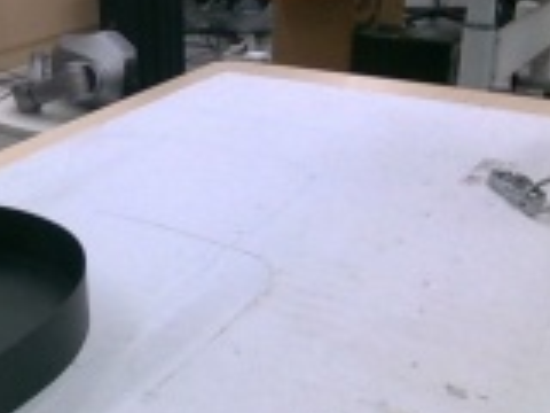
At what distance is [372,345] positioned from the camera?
0.344 m

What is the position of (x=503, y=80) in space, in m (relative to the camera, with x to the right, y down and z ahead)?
(0.645, -0.366, 2.282)

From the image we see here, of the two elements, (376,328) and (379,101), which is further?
(379,101)

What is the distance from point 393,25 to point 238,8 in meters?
1.440

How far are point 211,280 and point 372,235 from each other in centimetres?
10.4

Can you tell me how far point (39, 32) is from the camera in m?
3.288

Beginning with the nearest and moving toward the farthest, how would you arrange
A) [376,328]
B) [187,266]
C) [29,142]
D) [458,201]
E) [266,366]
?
[266,366], [376,328], [187,266], [458,201], [29,142]

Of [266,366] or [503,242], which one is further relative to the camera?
[503,242]

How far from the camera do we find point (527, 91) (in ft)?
8.896

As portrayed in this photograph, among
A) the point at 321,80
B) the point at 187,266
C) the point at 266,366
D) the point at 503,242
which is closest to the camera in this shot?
the point at 266,366

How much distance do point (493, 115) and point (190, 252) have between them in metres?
0.332

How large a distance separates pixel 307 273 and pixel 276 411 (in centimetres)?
10.9

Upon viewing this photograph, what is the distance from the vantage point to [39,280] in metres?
0.379

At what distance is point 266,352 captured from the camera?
0.336m

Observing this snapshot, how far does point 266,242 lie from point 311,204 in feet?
0.187

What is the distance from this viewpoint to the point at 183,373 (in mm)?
320

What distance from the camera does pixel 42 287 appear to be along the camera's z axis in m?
0.373

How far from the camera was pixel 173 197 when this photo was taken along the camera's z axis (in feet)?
1.571

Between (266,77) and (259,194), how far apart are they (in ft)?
0.928

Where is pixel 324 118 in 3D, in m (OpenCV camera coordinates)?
(0.038, -0.072, 0.625)

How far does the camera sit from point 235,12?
3.750 m

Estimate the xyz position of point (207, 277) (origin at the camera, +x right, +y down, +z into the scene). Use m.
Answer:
(-0.036, 0.036, 0.392)

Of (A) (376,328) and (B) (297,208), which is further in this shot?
(B) (297,208)
